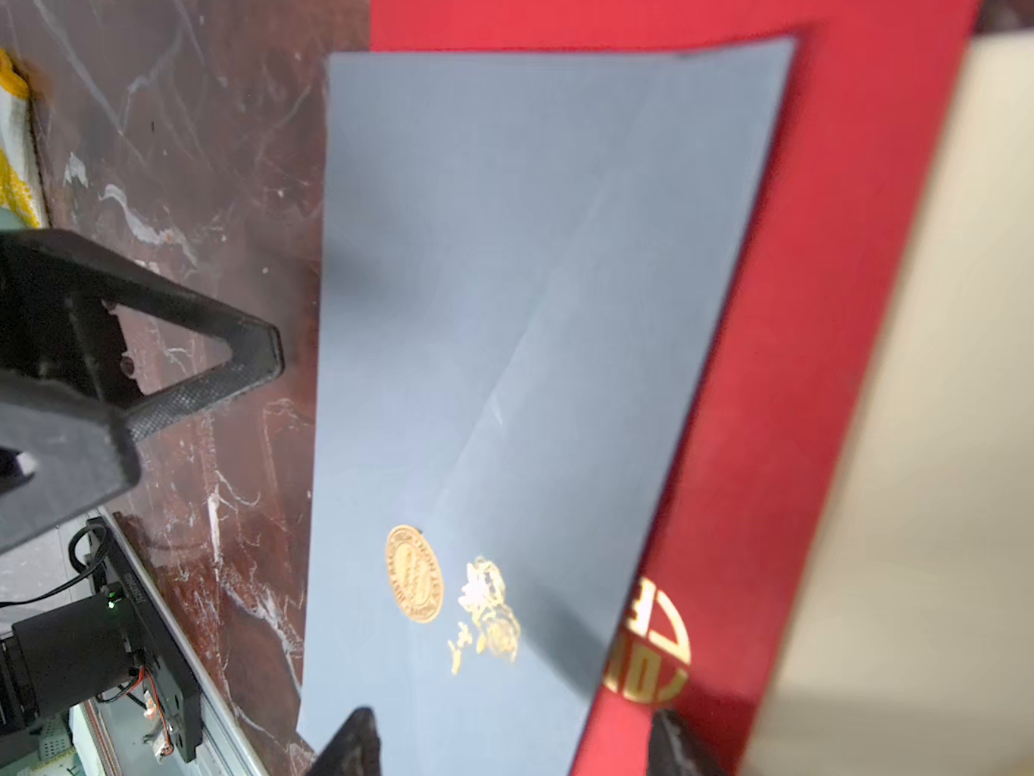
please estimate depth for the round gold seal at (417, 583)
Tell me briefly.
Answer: About 5.5 in from the camera.
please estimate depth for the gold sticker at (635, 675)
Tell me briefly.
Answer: About 3.8 in from the camera.
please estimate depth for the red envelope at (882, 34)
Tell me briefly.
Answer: About 2.3 in from the camera.
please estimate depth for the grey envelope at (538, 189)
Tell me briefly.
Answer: About 3.7 in from the camera.
